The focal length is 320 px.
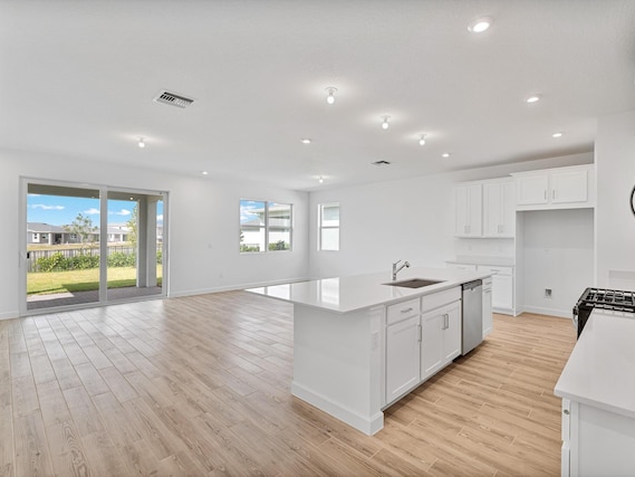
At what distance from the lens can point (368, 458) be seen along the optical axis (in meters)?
1.91

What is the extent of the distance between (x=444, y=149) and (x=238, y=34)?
3667 millimetres

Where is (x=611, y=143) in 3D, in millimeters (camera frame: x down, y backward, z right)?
(-1026, -3317, 3179)

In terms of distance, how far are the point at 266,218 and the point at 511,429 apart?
7.33 m

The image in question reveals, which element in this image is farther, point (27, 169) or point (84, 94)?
point (27, 169)

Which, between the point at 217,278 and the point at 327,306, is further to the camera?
the point at 217,278

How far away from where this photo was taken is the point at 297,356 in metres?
2.66

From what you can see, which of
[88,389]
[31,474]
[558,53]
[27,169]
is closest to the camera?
[31,474]

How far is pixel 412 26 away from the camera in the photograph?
2.00 m

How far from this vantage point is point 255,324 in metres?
4.92

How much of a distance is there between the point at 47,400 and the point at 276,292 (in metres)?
2.08

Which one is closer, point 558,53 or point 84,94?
point 558,53

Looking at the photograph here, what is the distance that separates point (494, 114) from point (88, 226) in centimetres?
682

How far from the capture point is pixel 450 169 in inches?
245

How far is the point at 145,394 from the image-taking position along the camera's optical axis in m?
2.76

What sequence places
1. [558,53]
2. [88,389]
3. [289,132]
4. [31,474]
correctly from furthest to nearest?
[289,132] > [88,389] > [558,53] > [31,474]

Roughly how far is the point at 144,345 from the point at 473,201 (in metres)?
5.70

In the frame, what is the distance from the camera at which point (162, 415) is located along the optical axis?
2449mm

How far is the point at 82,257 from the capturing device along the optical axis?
235 inches

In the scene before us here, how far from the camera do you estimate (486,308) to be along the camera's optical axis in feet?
13.2

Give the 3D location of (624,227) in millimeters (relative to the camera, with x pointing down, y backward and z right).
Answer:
(-115, -3174, 3186)

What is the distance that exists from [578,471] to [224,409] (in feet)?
7.45

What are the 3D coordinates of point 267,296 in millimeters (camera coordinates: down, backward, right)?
(446, -2460, -381)
